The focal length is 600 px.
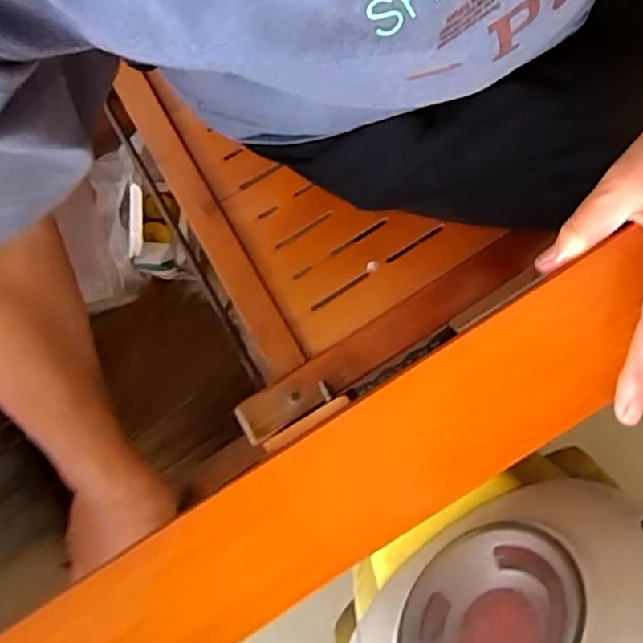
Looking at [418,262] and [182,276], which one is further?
[182,276]

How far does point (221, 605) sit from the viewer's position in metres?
0.347

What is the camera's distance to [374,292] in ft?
1.772

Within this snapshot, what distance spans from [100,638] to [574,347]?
0.907ft

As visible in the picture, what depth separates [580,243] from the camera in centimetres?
30.1

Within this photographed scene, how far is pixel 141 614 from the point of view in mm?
351

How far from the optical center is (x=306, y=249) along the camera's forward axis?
0.556m

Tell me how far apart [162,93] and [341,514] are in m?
0.425

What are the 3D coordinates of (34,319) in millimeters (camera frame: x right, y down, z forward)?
(-168, -7, 394)

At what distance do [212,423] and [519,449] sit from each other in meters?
0.603

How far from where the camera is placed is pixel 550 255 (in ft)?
1.029

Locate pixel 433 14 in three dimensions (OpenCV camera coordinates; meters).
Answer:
(0.037, -0.102, 0.183)

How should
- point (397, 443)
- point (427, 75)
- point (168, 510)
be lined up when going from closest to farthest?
point (427, 75), point (397, 443), point (168, 510)

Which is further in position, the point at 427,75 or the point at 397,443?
the point at 397,443

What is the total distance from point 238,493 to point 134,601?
69 millimetres

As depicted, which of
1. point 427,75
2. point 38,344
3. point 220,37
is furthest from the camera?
point 38,344

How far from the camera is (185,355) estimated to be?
0.874m

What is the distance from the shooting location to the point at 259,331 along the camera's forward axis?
1.822 ft

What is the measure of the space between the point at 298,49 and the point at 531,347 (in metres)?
0.203

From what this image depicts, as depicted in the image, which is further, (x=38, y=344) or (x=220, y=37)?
(x=38, y=344)

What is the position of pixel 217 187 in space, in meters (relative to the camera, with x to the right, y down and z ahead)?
(-0.095, -0.128, 0.566)

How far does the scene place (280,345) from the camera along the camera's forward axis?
555 mm

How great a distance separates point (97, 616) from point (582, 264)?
0.304 metres
